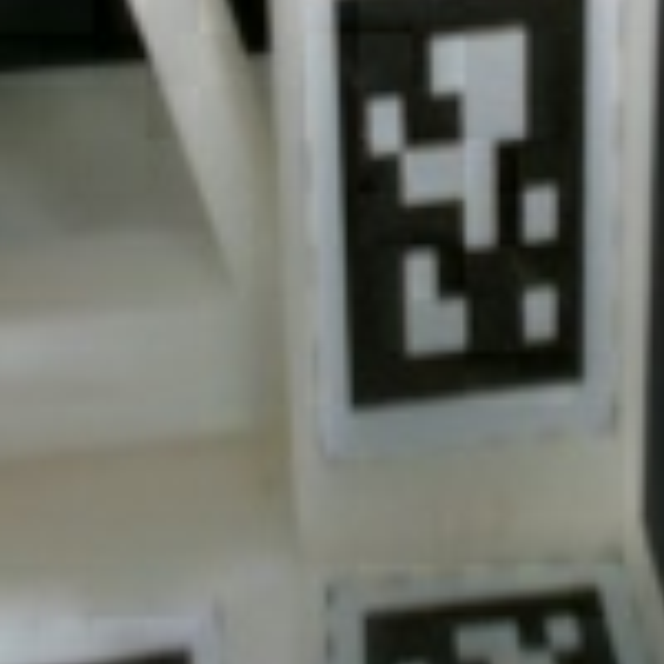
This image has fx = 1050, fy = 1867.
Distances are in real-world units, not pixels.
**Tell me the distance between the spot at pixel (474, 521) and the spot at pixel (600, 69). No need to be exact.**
Straight line: 1 inch.

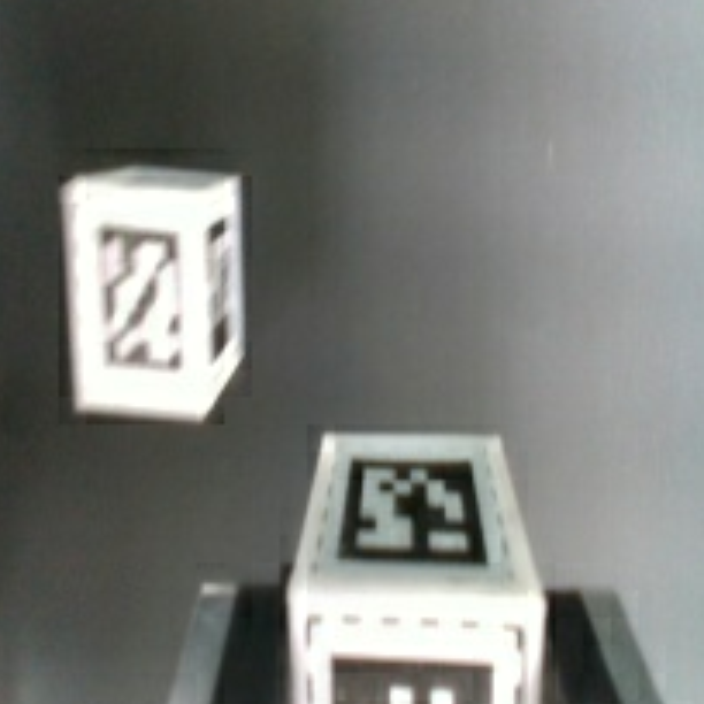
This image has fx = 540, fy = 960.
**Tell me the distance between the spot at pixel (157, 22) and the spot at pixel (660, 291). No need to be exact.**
Straight line: 6 inches.

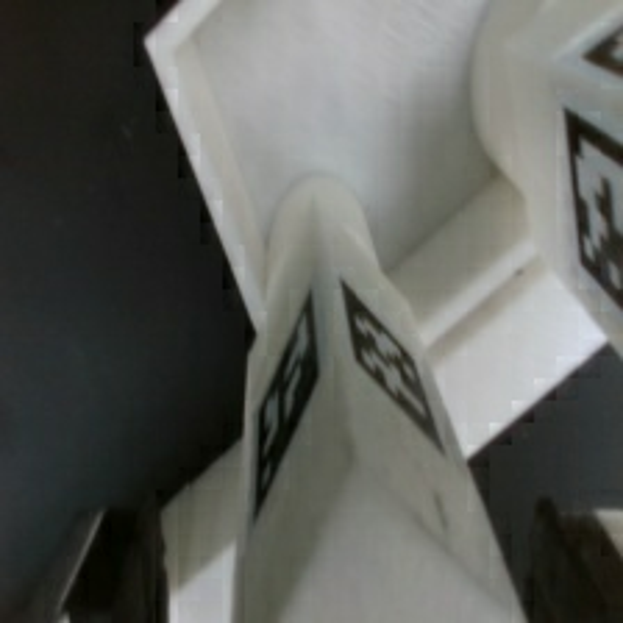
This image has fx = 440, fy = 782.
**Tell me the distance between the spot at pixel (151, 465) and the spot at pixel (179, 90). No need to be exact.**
Straight line: 3 inches.

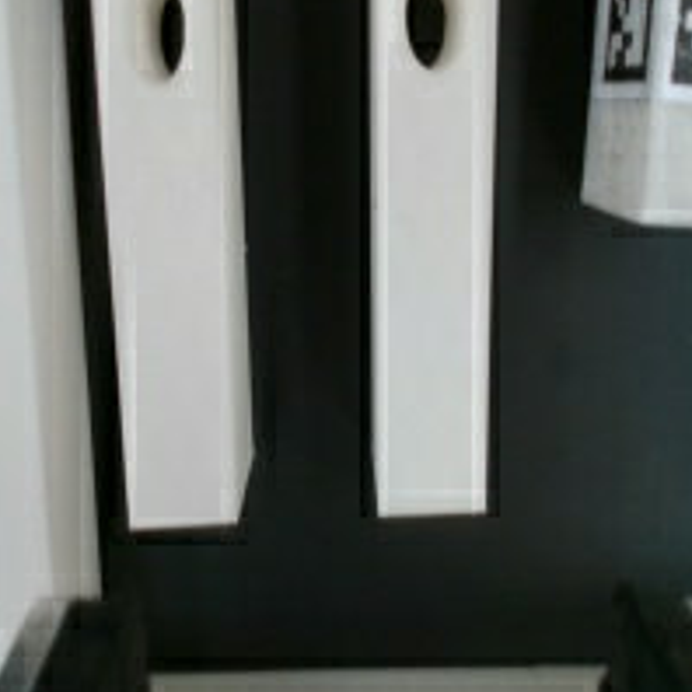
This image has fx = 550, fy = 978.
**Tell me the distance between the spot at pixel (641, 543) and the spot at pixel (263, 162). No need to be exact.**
Straight line: 6 inches.

